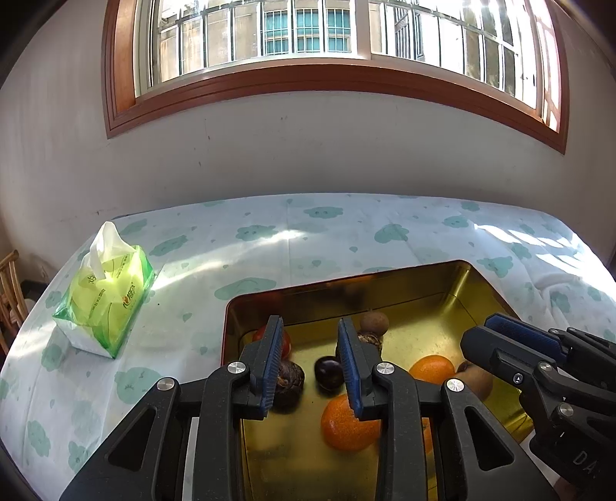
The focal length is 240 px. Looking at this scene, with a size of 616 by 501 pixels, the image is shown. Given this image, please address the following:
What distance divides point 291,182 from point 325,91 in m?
0.245

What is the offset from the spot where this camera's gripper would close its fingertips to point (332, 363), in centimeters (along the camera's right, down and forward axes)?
(1.7, 4.0, 3.1)

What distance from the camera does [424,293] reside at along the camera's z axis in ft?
0.727

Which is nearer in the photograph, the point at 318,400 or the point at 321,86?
the point at 318,400

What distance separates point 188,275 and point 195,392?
0.239m

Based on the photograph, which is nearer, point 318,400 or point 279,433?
point 279,433

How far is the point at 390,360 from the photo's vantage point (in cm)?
18.2

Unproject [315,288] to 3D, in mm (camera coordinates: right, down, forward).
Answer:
(5, 22, 191)

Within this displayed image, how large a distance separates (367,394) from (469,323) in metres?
0.201

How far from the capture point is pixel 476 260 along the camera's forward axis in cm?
28.6

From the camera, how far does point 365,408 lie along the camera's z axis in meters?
0.064

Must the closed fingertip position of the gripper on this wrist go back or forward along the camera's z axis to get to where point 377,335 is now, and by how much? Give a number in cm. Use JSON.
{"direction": "forward", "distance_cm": 5.6}

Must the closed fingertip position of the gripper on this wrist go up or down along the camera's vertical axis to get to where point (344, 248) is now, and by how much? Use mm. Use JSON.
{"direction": "up", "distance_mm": 52}

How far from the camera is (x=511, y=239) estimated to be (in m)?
0.327

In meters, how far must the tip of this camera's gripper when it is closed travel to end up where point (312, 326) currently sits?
0.087

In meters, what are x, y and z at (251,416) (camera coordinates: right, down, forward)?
(-0.020, 0.053, 0.067)

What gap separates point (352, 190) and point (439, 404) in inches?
22.37

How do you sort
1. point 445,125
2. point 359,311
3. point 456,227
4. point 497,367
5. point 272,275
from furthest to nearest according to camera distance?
1. point 445,125
2. point 456,227
3. point 272,275
4. point 359,311
5. point 497,367

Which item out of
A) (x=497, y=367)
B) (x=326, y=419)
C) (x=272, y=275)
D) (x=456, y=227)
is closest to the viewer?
(x=497, y=367)

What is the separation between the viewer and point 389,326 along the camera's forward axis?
0.690 ft

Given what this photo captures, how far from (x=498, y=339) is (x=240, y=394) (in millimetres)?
110

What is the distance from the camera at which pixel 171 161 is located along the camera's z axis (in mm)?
530

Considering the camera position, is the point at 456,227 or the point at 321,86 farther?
the point at 321,86

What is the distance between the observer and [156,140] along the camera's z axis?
1.607 ft

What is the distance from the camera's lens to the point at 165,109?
0.435m

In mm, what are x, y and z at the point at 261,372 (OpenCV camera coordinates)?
(-17, 39, 77)

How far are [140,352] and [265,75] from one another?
0.560 metres
